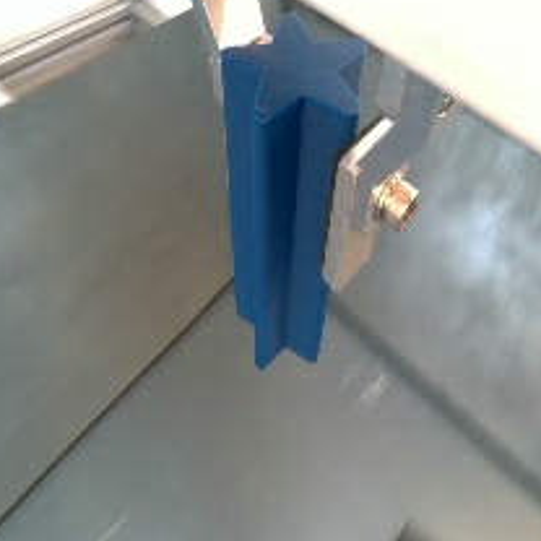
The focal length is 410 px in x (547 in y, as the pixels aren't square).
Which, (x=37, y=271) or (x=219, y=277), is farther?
(x=219, y=277)

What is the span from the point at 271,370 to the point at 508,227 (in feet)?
0.83

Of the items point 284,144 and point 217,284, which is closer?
point 284,144

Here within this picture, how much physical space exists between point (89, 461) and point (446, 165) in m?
0.40

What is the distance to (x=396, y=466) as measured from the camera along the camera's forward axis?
376 millimetres

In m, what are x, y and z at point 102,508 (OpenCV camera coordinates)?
(-0.142, 0.151, 0.335)

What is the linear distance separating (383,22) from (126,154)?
34.5 centimetres

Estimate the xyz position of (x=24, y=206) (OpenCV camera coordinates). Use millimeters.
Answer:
(-202, -39, 332)

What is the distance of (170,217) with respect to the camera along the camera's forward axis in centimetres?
41.3

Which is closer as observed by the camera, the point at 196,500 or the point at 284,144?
the point at 284,144

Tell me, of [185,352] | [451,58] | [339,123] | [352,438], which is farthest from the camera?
[185,352]

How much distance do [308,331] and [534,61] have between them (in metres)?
0.11

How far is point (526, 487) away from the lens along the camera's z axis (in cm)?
37.6

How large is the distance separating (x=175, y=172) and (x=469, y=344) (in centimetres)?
32.1

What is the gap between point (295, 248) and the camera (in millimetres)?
144

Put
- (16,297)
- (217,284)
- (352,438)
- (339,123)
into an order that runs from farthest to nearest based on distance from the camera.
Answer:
(217,284)
(352,438)
(16,297)
(339,123)

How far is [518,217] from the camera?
1.281 ft

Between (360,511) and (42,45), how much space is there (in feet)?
2.44

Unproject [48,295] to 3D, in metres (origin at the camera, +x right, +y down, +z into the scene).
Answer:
(-0.189, 0.016, 0.342)

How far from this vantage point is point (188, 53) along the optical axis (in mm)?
424

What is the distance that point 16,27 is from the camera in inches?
28.37

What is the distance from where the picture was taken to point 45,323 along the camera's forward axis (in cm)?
34.1

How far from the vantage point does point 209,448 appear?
36.9 centimetres
